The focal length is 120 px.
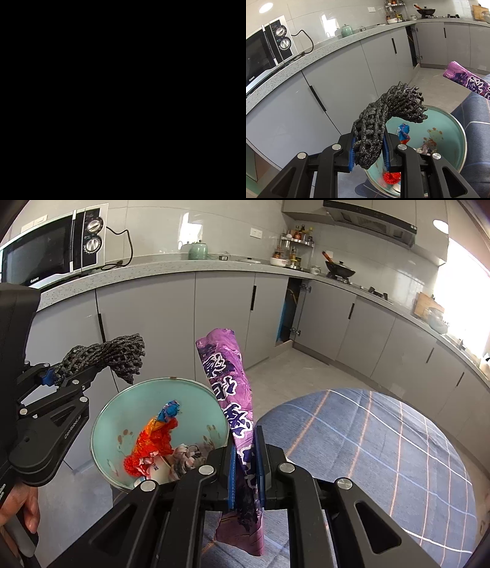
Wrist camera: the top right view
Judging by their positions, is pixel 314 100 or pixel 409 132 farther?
pixel 314 100

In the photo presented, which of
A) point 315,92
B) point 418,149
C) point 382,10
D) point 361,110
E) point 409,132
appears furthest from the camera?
point 382,10

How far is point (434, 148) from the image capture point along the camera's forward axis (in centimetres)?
29.6

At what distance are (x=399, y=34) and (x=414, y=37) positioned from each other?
0.666 meters

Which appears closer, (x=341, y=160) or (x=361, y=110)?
(x=341, y=160)

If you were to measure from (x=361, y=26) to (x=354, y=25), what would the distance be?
0.386 ft

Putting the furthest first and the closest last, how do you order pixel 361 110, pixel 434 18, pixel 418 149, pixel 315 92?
1. pixel 434 18
2. pixel 361 110
3. pixel 315 92
4. pixel 418 149

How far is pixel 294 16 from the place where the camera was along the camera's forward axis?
2.315 feet

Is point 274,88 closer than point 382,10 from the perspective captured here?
Yes

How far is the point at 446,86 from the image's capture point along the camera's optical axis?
3.895 ft

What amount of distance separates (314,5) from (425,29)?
148.1 cm

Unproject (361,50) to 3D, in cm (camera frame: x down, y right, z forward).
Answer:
(-30.1, -4.0, 66.8)

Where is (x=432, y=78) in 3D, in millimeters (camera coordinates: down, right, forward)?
(-283, 897, 1406)

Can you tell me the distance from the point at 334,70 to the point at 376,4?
5.735ft

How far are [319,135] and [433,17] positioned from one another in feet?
6.643

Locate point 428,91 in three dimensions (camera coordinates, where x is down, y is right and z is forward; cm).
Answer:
(-9.1, 71.8, 123.3)

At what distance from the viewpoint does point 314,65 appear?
46.7cm

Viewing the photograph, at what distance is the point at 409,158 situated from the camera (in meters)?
0.063

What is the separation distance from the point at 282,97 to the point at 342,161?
1.507 ft

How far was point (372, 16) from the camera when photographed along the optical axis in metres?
1.461

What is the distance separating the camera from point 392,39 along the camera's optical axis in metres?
0.922

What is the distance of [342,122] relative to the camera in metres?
0.659

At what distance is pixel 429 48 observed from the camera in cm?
145.0
